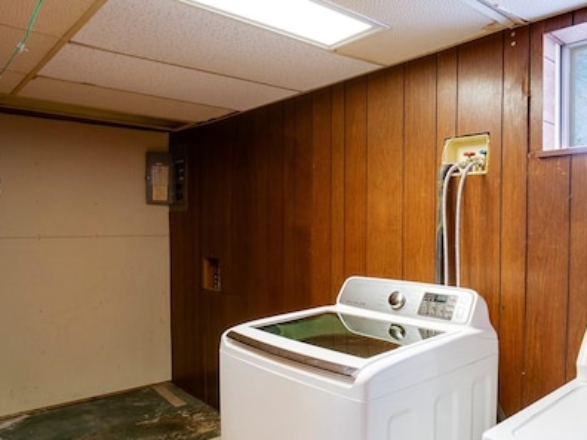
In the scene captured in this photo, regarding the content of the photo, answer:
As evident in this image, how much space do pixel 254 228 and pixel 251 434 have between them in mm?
1662

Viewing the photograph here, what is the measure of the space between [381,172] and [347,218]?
0.30 meters

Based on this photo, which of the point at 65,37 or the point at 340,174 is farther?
the point at 340,174

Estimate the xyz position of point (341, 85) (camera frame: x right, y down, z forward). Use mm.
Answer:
(246, -662, 2441)

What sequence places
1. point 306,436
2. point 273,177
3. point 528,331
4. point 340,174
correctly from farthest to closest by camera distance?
1. point 273,177
2. point 340,174
3. point 528,331
4. point 306,436

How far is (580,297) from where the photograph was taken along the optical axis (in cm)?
151

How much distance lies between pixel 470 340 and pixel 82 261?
3098mm

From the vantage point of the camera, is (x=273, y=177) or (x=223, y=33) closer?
(x=223, y=33)

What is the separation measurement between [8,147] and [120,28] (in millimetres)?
2090

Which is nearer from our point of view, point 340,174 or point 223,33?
point 223,33

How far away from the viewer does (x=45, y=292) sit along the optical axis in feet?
11.8

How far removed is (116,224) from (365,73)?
243 cm

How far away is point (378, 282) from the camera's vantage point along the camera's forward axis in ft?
6.45

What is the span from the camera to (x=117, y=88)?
8.71 ft

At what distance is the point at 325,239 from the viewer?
8.23 ft

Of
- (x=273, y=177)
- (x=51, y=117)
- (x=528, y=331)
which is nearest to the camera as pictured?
(x=528, y=331)

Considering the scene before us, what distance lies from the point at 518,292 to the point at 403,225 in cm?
58

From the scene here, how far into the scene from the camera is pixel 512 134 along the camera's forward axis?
1.71 m

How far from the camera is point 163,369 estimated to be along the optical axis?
13.5ft

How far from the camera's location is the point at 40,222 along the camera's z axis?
141 inches

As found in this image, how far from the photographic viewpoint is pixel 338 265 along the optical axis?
2428 mm

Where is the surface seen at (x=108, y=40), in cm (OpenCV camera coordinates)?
(-69, -67, 197)

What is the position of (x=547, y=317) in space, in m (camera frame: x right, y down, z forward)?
(0.88, 0.34, 1.59)
